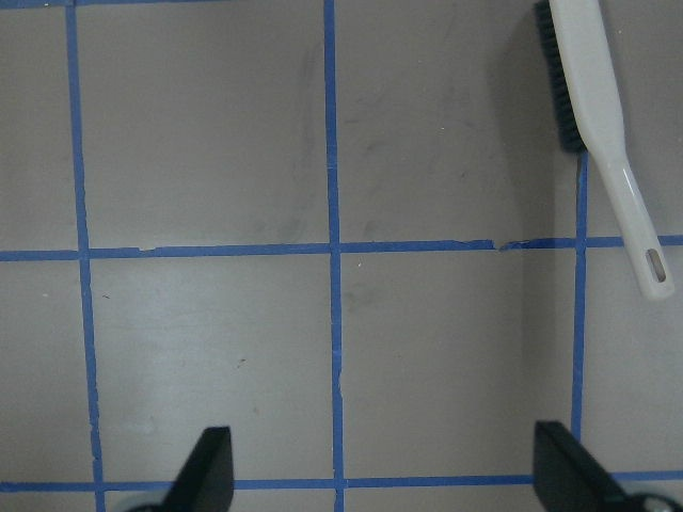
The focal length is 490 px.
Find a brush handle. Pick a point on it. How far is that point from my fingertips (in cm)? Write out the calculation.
Where the fingertips would meet: at (381, 438), depth ≈ 16.0 cm
Brush handle: at (641, 242), depth ≈ 39.7 cm
Forward = object depth − fingertip depth = 39.7 − 16.0 = 23.7 cm
Right of the fingertips ≈ 22.7 cm
Down from the fingertips ≈ -6.8 cm
Straight-line distance = √(forward² + right² + down²) = √(23.7² + 22.7² + (-6.8)²) = 33.5 cm
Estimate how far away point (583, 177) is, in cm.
47.3
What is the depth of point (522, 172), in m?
0.473
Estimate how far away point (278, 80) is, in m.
0.465
